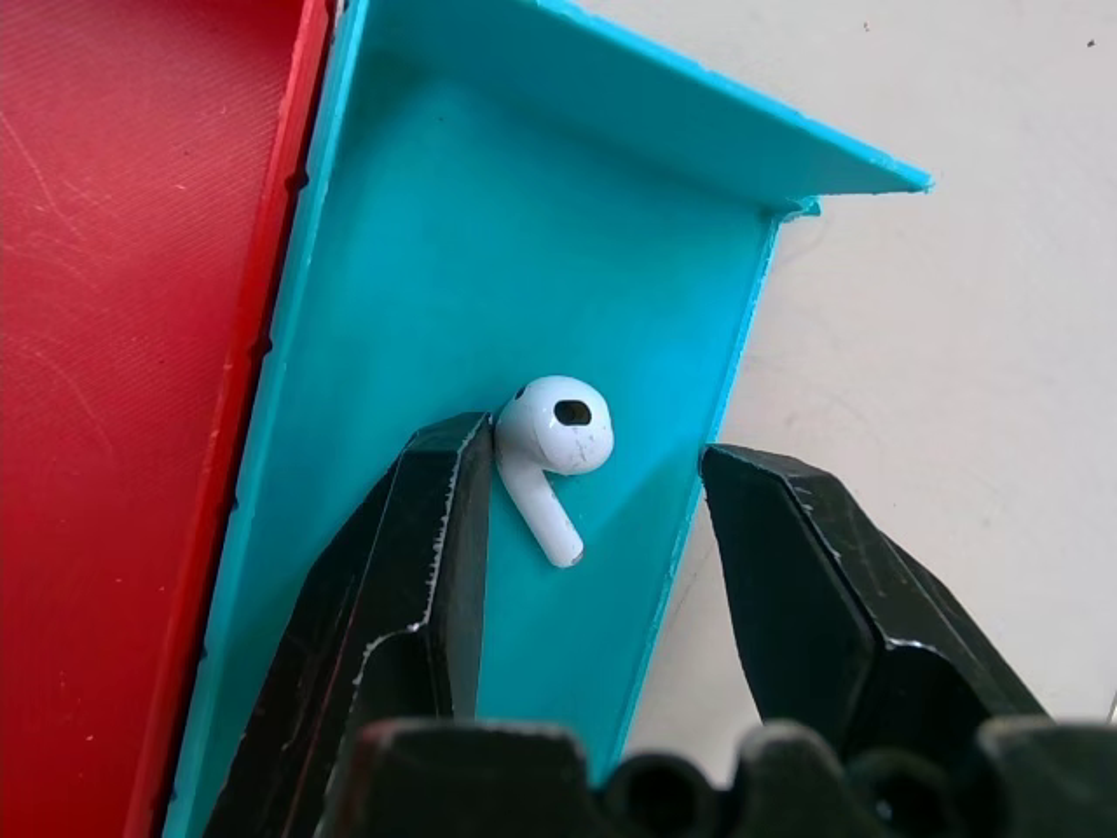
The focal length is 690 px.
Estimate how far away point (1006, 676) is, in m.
0.06
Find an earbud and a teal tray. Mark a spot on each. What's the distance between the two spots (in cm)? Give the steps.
Earbud: pixel (555, 426), depth ≈ 9.9 cm
Teal tray: pixel (541, 196), depth ≈ 10.5 cm
Gap across the image ≈ 3.5 cm
Depth gap = 10.5 − 9.9 = 0.6 cm
Straight-line distance = √(gap across the image² + depth gap²) = √(3.5² + 0.6²) = 3.6 cm
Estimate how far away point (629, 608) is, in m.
0.12
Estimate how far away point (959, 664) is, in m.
0.06
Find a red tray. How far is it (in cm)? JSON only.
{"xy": [157, 114], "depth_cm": 9.3}
